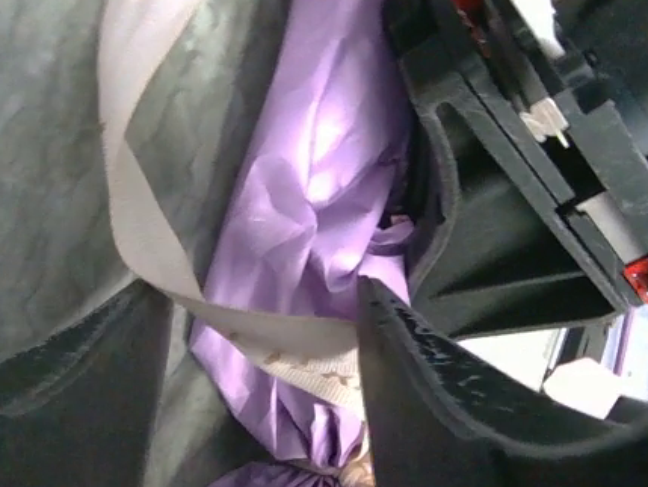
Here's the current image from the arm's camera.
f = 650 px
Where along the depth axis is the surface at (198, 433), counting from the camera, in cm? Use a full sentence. Measured from the camera, the surface at (198, 433) is 18.8 centimeters away.
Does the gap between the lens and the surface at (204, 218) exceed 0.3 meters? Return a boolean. False
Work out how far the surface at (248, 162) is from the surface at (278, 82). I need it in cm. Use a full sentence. Between the surface at (248, 162) and the surface at (278, 82), the distance is 2.2 centimeters.
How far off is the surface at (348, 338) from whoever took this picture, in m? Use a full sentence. From the lens, the surface at (348, 338) is about 0.153 meters away.
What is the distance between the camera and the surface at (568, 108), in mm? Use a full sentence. From the lens, the surface at (568, 108) is about 134 millimeters away.
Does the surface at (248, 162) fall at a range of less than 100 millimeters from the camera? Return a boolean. False
